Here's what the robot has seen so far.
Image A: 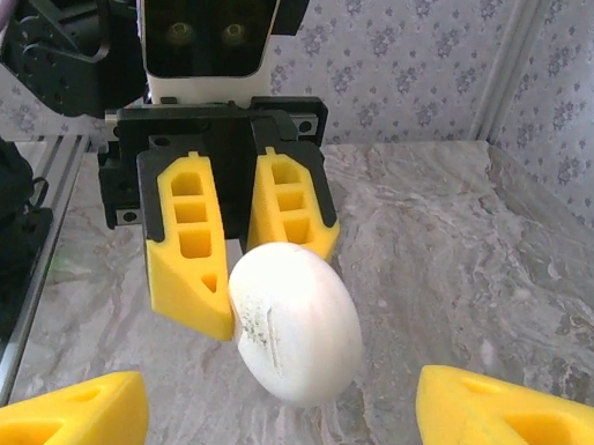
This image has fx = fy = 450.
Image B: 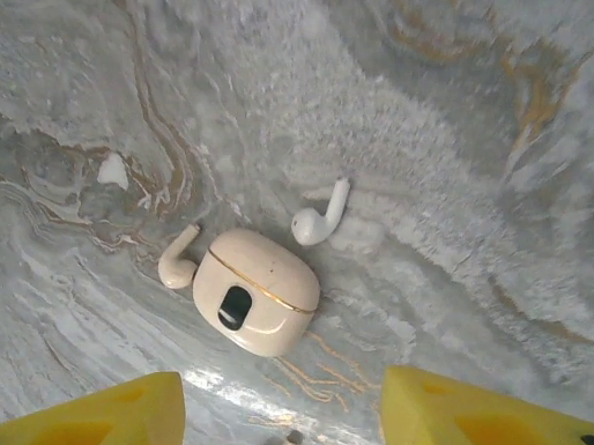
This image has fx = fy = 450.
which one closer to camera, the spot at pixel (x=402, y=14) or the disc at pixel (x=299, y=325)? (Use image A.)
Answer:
Closer: the disc at pixel (x=299, y=325)
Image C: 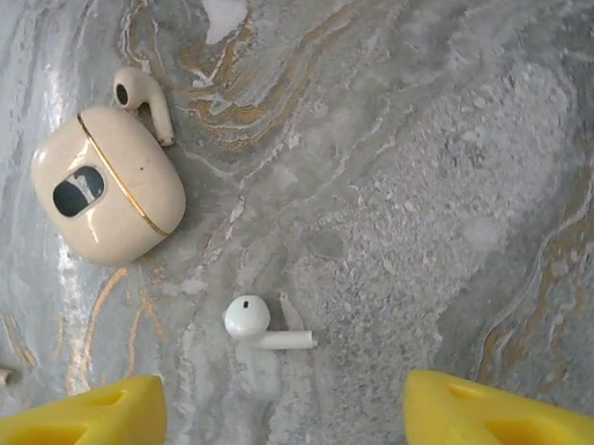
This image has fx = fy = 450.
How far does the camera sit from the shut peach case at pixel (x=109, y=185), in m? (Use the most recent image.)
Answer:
Depth: 0.145 metres.
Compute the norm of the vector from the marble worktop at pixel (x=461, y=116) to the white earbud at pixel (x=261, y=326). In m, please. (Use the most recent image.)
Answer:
It's about 0.105 metres.
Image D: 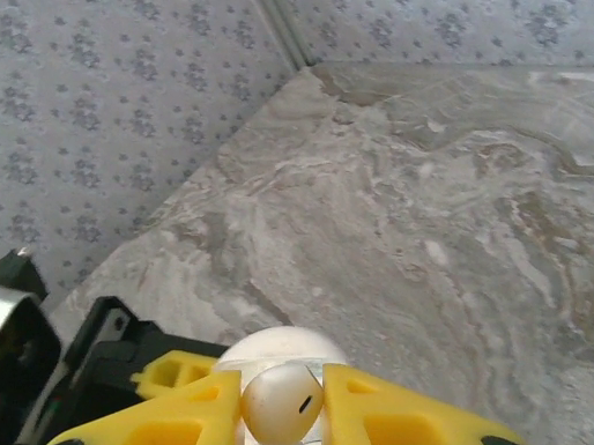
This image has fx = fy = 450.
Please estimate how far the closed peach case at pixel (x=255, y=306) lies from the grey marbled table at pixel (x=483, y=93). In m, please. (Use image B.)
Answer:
They're about 0.120 metres apart.
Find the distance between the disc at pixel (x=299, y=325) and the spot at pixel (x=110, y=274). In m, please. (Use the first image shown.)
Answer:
Roughly 0.439 metres in a straight line.
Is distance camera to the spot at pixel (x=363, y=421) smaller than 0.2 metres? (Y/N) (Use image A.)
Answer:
N
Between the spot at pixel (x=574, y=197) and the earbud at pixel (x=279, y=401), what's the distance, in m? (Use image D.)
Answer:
Estimated: 0.372 metres.
